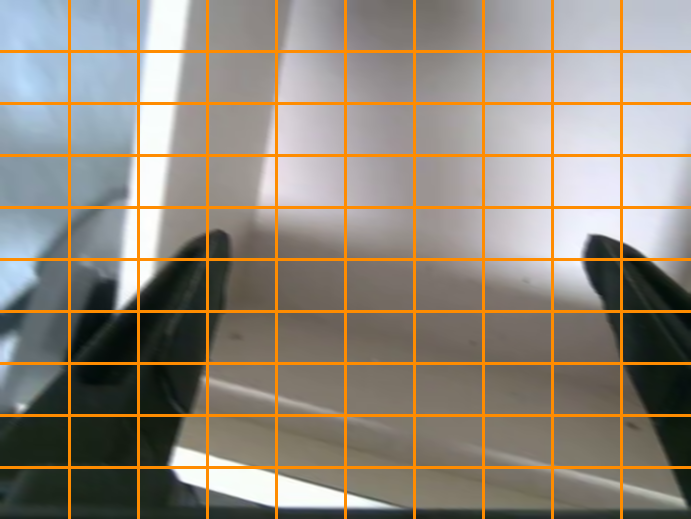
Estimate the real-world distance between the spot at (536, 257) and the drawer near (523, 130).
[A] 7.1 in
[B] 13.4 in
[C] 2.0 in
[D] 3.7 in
D
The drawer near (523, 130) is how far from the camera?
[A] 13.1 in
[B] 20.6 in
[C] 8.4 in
A
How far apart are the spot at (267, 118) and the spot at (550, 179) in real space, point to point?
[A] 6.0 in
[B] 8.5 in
B
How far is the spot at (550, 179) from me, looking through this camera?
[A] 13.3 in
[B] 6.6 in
A
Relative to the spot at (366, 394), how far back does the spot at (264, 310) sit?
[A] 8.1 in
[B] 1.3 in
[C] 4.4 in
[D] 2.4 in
C
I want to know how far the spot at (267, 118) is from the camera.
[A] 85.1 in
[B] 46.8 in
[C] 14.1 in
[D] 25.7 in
C
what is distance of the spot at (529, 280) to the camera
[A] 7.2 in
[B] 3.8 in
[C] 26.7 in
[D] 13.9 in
D
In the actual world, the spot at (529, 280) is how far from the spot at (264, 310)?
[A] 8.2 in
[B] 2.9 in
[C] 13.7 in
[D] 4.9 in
A
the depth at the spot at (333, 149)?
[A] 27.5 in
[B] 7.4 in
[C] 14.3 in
C
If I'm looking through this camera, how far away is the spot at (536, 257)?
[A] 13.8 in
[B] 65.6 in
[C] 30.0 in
A
